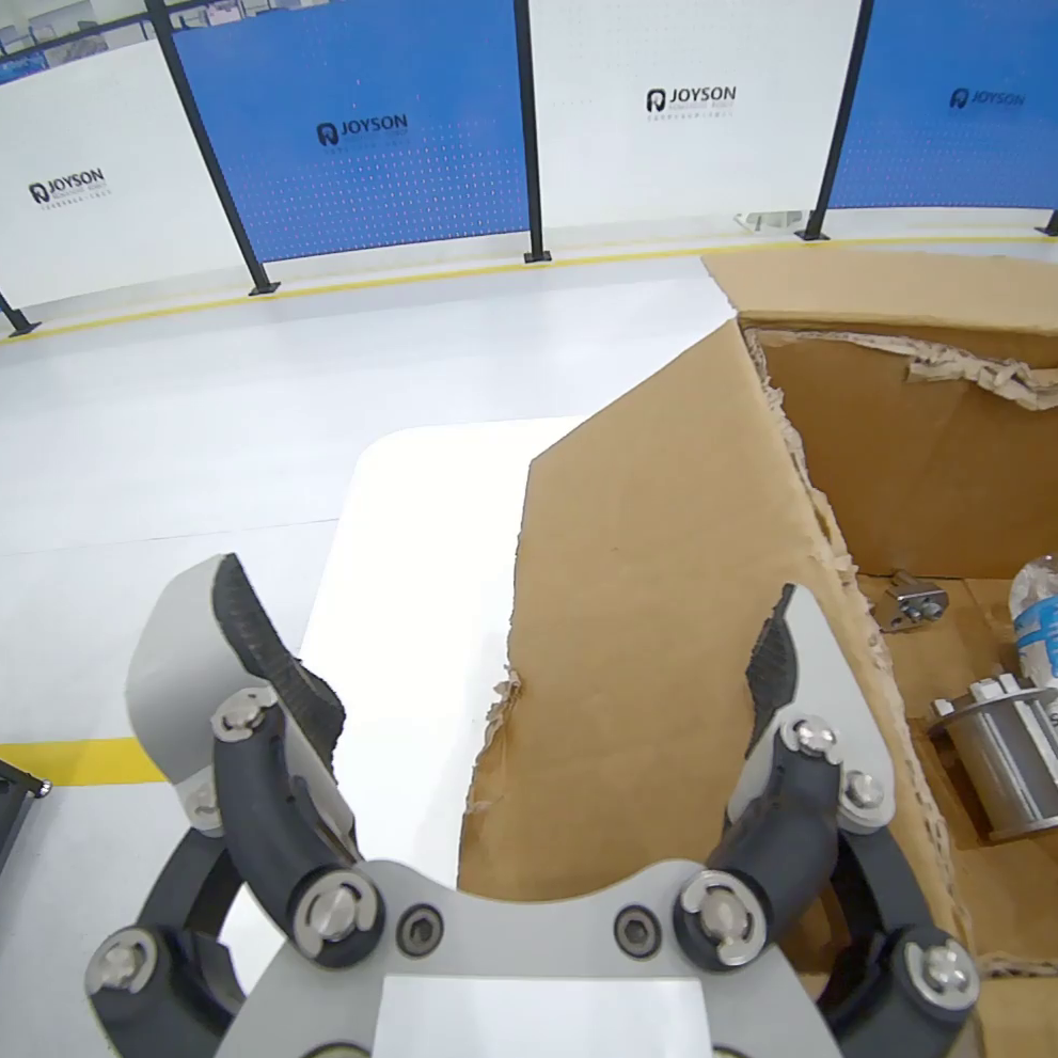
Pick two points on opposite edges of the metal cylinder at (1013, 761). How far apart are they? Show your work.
True span ≈ 6.6 cm
Edges: (985, 679), (1038, 832)
Span in the image = √((1038 − 985)² + (832 − 679)²) = 162 px
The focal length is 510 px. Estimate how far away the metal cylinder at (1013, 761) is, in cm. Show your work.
Distance = focal length × true span / span in the image = 510 × 6.6 / 162 = 20.8 cm
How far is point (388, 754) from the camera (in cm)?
26.1
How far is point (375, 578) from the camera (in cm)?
34.4
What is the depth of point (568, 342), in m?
2.017
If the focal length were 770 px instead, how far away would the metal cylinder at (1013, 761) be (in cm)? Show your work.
Distance = focal length × true span / span in the image = 770 × 6.6 / 162 = 31.4 cm
